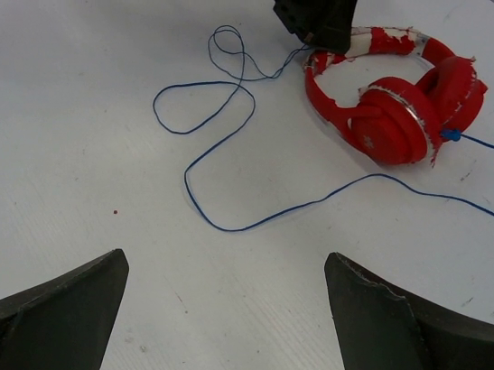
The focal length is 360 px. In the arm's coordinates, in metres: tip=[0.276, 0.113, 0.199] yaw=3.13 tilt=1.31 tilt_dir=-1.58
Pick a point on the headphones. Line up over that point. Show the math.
Headphones: pixel (396, 125)
Where the gripper would land: (231, 323)
Offset right in the image: about 0.148 m
Offset up in the image: about 0.169 m
Image right, in the arm's axes = (cos(yaw), sin(yaw)) = (cos(3.13), sin(3.13)) = (-1.000, 0.012)
Image up, in the arm's axes = (-sin(yaw), cos(yaw)) = (-0.012, -1.000)
Move = offset right * image right + offset up * image up = 0.148 * (-1.000, 0.012) + 0.169 * (-0.012, -1.000) = (-0.150, -0.167) m
Goal = tip + move = (0.276, 0.113) + (-0.150, -0.167) = (0.126, -0.054) m
Distance to move = sqrt((-0.150)^2 + (-0.167)^2) = 0.224 m
Already lined up (within 0.02 m)? 0.224 >= 0.02, so no
